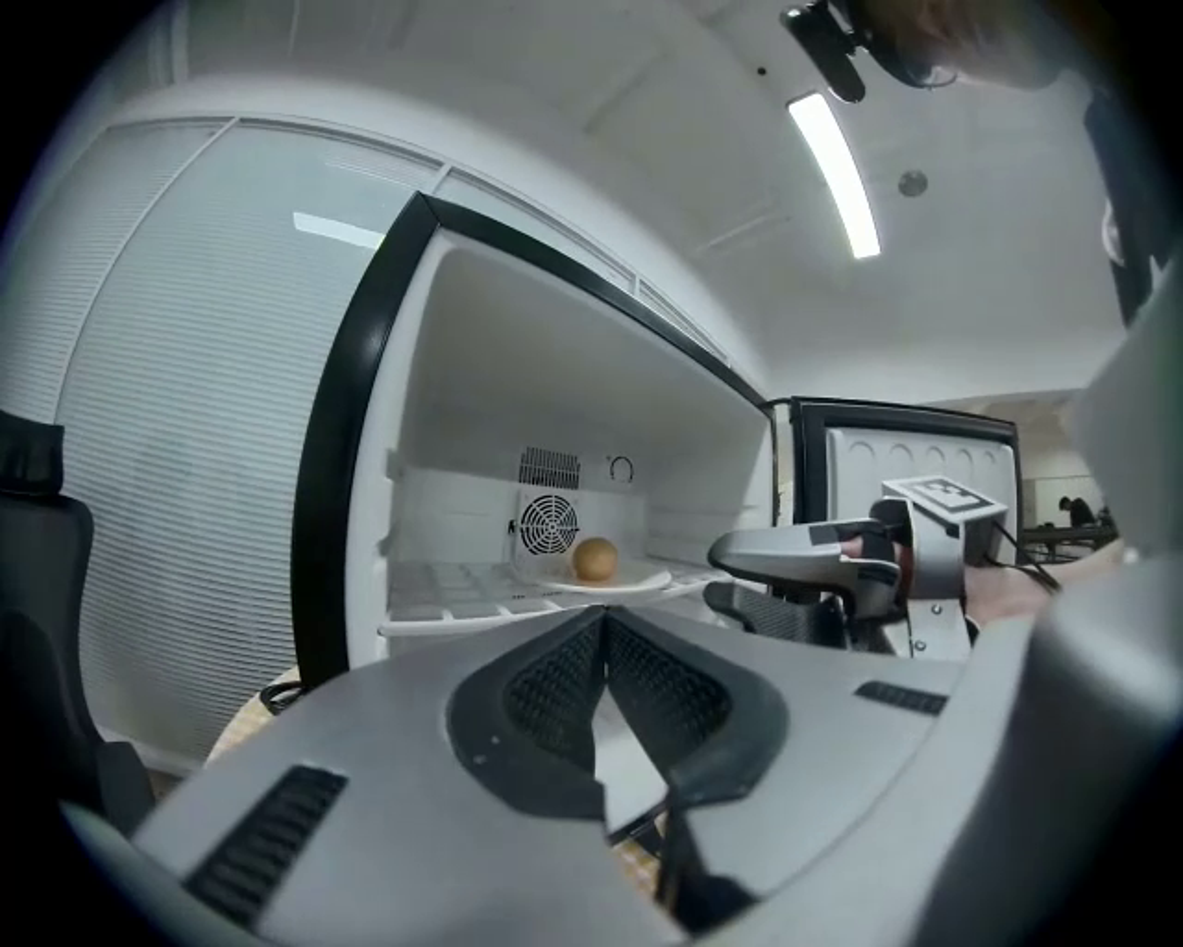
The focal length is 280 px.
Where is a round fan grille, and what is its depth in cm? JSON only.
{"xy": [548, 524], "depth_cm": 34.6}
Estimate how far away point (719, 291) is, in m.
2.10
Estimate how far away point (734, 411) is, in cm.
29.0
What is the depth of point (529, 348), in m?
0.19
